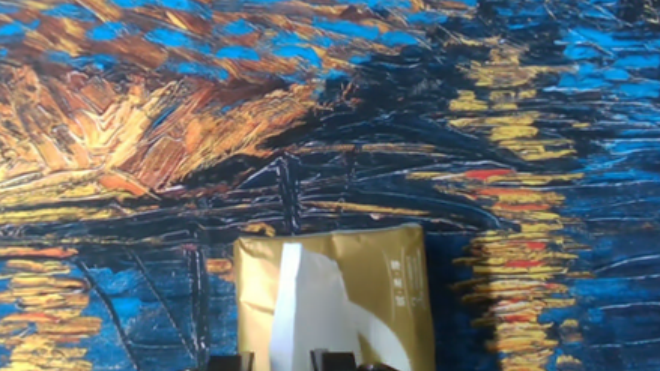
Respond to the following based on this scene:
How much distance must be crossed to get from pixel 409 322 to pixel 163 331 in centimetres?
12.6

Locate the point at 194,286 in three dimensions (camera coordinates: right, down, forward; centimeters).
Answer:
(-6.7, 5.0, 33.6)

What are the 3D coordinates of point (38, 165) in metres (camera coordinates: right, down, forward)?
(-0.148, -0.010, 0.339)

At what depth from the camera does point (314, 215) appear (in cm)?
34.2

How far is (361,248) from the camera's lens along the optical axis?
28.8cm

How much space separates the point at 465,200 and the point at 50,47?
227 millimetres

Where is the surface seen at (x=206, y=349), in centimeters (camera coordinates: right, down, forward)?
(-6.1, 8.0, 33.2)

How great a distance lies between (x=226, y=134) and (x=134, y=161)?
0.159 feet

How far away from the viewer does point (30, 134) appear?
13.40 inches

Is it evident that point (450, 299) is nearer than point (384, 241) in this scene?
No

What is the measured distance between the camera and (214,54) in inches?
13.74

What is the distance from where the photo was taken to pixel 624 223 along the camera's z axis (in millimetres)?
347

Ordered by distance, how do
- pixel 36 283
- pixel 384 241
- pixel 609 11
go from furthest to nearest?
pixel 609 11 > pixel 36 283 > pixel 384 241

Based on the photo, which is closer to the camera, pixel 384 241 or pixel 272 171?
pixel 384 241

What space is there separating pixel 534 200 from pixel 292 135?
0.412 feet

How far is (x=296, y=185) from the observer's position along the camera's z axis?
1.127 ft

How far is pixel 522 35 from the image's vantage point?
1.165ft

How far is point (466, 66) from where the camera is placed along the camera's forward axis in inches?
13.90

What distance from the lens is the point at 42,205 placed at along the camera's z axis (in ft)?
1.105

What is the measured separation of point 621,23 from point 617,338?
159 mm

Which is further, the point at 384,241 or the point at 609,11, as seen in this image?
the point at 609,11

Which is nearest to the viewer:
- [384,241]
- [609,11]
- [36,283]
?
[384,241]

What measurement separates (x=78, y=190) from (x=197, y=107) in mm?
73
